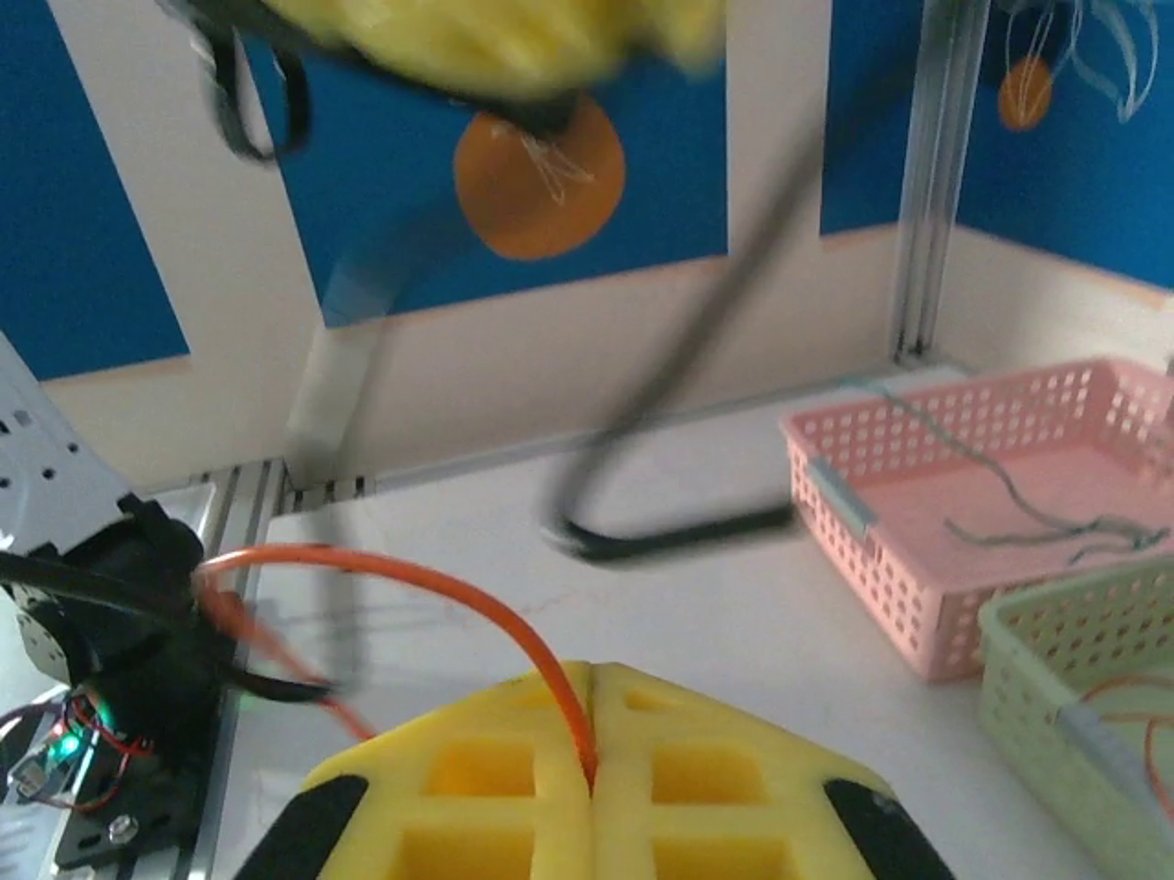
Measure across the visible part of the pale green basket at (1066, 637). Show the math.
True size ~ 12.2 cm
Opposite edges: (1076, 578), (1076, 836)
Size in pixels = 836 - 578 = 258 px
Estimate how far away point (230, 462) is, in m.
0.720
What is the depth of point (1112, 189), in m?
0.593
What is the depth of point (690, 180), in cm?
70.9
